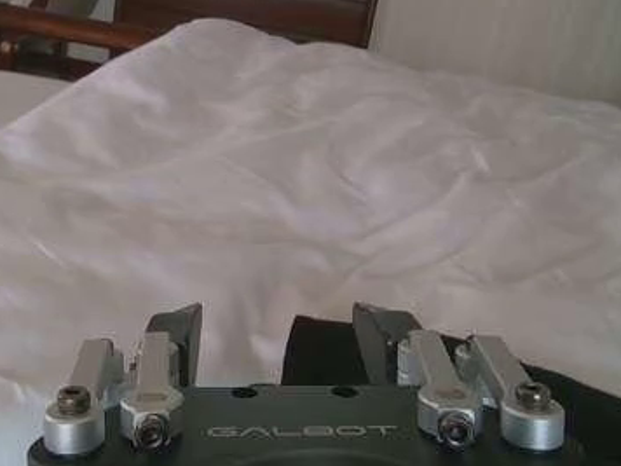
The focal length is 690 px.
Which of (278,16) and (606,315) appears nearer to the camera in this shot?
(606,315)

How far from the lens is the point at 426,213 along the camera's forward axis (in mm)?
620

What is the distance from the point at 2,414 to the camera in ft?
0.820

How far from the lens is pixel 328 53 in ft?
4.496

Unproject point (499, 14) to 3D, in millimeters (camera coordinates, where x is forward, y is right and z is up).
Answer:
(3467, 948, 1098)

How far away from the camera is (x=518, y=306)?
456mm

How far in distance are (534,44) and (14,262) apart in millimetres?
3577

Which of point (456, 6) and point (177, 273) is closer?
point (177, 273)

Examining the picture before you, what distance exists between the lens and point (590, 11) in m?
3.470

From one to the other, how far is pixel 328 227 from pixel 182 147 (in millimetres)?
172

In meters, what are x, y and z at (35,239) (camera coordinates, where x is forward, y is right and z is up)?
(0.359, -0.148, -0.004)

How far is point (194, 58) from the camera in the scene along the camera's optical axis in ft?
3.508

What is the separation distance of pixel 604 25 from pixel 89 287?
368.8cm

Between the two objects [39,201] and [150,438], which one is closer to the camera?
[150,438]

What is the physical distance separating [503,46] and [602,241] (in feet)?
10.253

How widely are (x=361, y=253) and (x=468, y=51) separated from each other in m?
3.237

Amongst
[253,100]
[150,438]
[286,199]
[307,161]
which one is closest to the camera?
[150,438]

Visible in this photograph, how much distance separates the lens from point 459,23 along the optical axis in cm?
348.1

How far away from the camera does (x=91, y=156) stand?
21.56 inches

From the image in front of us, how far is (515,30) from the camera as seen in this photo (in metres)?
3.499

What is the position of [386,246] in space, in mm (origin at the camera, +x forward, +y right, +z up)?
(556, 59, -10)

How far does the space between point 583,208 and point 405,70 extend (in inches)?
28.37

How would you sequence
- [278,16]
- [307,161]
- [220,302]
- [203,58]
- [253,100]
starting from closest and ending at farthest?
1. [220,302]
2. [307,161]
3. [253,100]
4. [203,58]
5. [278,16]
